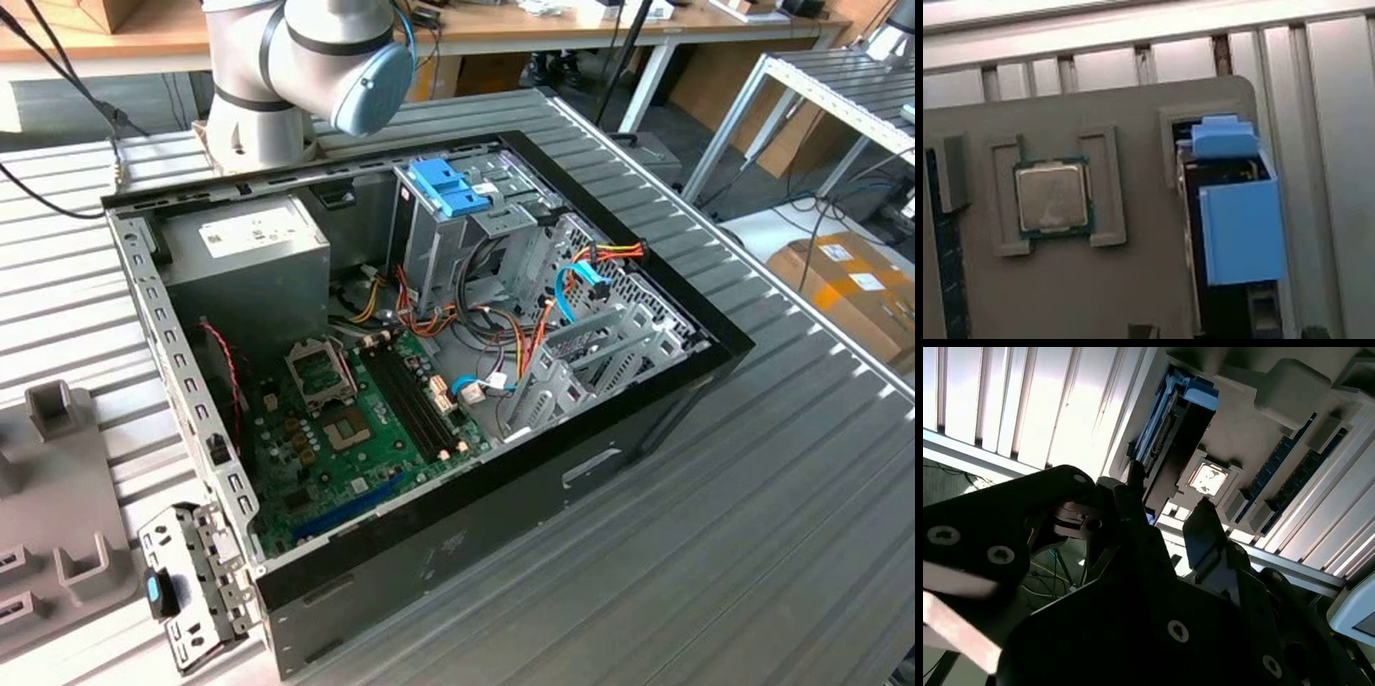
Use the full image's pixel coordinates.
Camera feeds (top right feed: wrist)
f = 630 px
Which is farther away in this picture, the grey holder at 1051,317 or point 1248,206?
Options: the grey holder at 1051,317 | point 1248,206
the grey holder at 1051,317
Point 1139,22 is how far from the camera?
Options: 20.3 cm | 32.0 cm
32.0 cm
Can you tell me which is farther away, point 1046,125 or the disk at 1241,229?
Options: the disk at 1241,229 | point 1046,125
point 1046,125
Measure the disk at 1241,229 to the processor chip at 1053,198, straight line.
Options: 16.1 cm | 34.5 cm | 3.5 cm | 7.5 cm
16.1 cm
